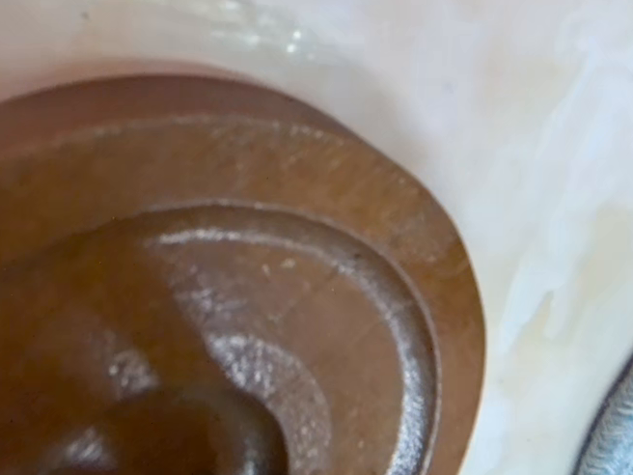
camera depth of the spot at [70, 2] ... 6.1 centimetres
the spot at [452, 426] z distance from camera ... 11.2 centimetres
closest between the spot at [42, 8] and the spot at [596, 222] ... the spot at [42, 8]
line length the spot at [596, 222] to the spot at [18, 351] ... 10.4 centimetres
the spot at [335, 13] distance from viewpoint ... 7.8 centimetres
